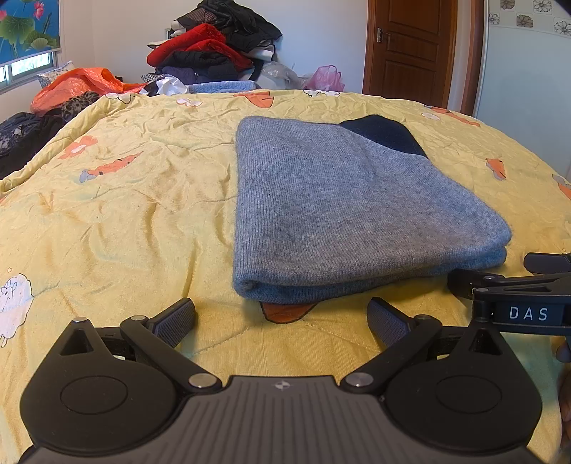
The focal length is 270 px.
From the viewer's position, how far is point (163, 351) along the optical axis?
72 mm

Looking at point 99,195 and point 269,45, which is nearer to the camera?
point 99,195

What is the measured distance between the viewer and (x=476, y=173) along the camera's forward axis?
11.57 inches

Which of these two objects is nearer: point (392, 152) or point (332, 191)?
point (332, 191)

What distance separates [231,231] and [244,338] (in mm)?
86

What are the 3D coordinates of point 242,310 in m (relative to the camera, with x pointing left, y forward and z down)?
(0.021, 0.143, 0.040)

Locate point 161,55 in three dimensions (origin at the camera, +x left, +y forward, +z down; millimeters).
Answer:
(801, 1341, -1215)

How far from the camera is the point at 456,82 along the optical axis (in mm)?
1779

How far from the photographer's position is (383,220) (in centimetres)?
17.5

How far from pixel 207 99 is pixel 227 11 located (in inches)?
57.13

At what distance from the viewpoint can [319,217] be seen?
6.79 inches

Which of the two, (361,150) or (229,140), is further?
(229,140)

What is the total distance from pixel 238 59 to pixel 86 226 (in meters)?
1.75

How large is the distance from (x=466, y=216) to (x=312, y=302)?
135 mm

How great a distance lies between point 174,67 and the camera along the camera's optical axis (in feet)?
4.32

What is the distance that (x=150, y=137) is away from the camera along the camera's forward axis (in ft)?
1.22

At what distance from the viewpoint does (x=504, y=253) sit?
0.15 m

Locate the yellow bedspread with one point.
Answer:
[117, 221]
